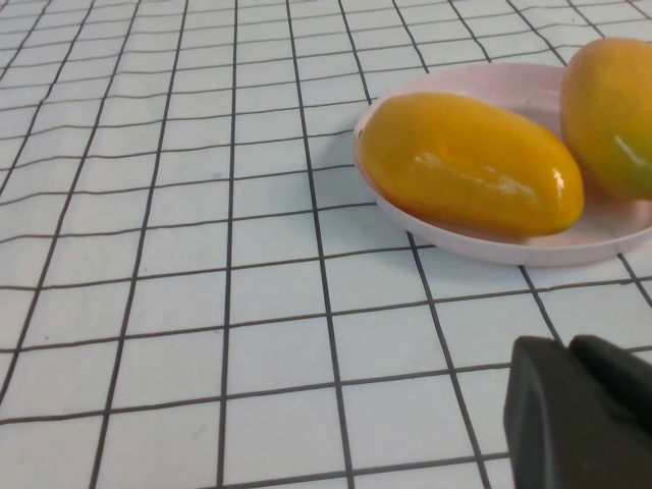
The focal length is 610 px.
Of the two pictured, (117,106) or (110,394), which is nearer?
(110,394)

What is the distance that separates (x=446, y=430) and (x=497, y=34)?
0.365 m

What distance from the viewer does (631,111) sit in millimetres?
293

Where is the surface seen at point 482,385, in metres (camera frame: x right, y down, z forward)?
(0.065, 0.054, 0.251)

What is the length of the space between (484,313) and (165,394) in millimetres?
144

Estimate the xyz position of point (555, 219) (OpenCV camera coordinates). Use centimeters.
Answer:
(10.5, -1.5, 27.8)

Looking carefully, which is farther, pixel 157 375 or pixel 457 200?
pixel 457 200

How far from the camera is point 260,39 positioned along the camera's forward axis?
527 mm

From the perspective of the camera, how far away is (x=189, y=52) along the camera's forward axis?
51.8 centimetres

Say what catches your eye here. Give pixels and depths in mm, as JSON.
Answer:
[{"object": "pink plate", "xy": [489, 245], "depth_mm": 285}]

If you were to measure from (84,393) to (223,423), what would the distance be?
0.064m

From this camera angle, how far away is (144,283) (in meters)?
0.312

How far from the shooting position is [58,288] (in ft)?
1.031

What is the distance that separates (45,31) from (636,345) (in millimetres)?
561

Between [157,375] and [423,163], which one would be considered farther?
[423,163]

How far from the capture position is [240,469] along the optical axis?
0.233m

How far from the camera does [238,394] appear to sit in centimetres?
25.7

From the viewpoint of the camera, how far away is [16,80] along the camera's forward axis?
1.647 feet
